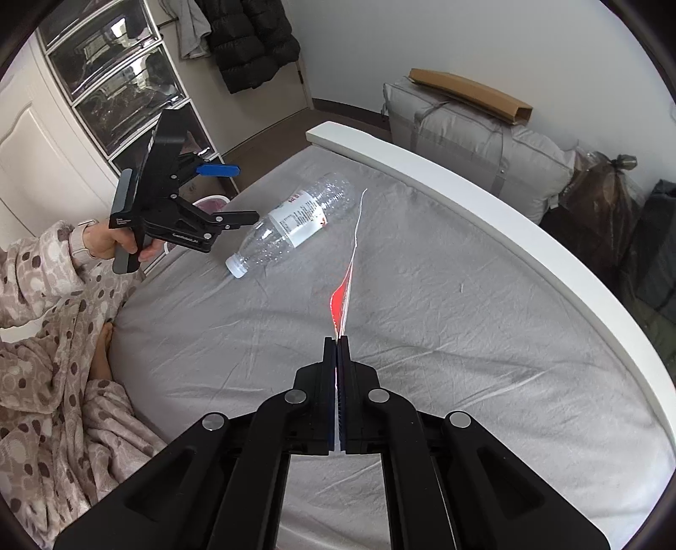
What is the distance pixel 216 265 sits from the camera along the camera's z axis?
390 mm

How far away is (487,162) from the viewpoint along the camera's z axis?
1.978 feet

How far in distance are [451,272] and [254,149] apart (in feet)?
4.90

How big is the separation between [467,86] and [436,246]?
0.63 metres

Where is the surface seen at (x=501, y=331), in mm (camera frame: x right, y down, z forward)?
(201, 58, 259)

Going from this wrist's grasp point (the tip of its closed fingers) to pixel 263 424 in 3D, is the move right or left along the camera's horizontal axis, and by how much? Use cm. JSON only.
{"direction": "left", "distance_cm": 2.1}

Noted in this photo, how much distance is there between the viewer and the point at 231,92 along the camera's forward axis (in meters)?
1.02

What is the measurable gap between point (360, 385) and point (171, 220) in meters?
0.23

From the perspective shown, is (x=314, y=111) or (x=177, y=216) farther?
(x=314, y=111)

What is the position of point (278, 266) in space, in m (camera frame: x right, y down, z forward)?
(-0.078, -0.024, 0.365)

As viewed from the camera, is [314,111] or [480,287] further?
[314,111]

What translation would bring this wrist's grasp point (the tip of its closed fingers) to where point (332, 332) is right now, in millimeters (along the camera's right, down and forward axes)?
(-2, 21, 172)

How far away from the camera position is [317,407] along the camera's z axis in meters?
0.08

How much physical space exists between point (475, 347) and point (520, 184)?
0.60 metres

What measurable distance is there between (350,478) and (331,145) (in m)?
0.54

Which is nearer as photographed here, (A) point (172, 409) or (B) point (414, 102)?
(A) point (172, 409)

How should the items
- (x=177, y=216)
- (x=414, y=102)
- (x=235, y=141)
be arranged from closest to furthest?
(x=177, y=216), (x=414, y=102), (x=235, y=141)

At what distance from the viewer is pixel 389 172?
1.311 ft

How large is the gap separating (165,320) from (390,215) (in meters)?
0.39

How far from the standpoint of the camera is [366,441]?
0.215 feet

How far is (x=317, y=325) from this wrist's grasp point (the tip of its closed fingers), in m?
0.18

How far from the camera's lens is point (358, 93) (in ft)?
3.93

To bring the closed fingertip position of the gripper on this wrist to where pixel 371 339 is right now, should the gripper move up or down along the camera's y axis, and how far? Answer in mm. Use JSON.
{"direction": "down", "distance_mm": 26}

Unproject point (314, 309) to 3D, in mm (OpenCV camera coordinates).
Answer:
(-22, 33, 323)

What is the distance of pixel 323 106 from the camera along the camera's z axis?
1488 mm

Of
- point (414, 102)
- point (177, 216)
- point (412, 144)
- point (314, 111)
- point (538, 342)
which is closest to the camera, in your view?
point (177, 216)

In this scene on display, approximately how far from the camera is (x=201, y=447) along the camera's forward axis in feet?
0.17
